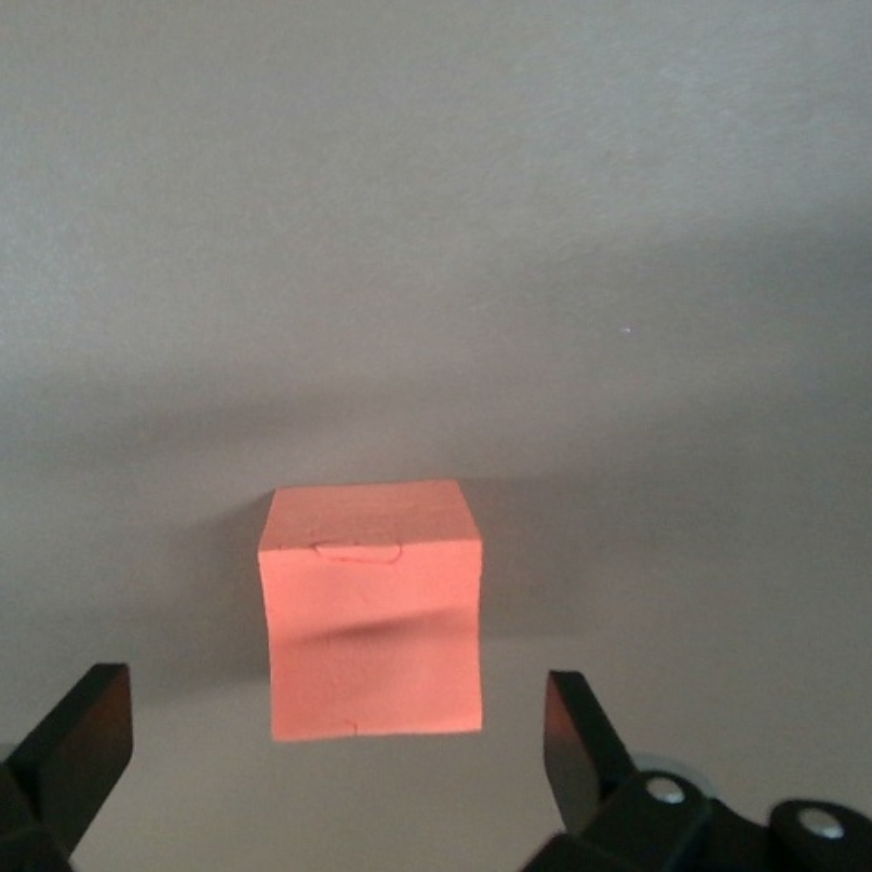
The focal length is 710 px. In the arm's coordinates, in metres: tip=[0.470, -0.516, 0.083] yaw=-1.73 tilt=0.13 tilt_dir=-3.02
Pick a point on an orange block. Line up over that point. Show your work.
Orange block: pixel (371, 567)
Where the gripper would land: (341, 656)
Error right in the picture ≈ 0.008 m
Error up in the picture ≈ 0.026 m
Picture right, in the arm's axes = (cos(yaw), sin(yaw)) = (cos(-1.73), sin(-1.73)) = (-0.159, -0.987)
Picture up, in the arm's axes = (-sin(yaw), cos(yaw)) = (0.987, -0.159)
Move = error right * picture right + error up * picture up = 0.008 * (-0.159, -0.987) + 0.026 * (0.987, -0.159) = (0.024, -0.012) m
Target = tip + move = (0.470, -0.516) + (0.024, -0.012) = (0.494, -0.528) m
Distance to move = sqrt(0.024^2 + (-0.012)^2) = 0.027 m
Already lined up (within 0.02 m)? 0.027 >= 0.02, so no
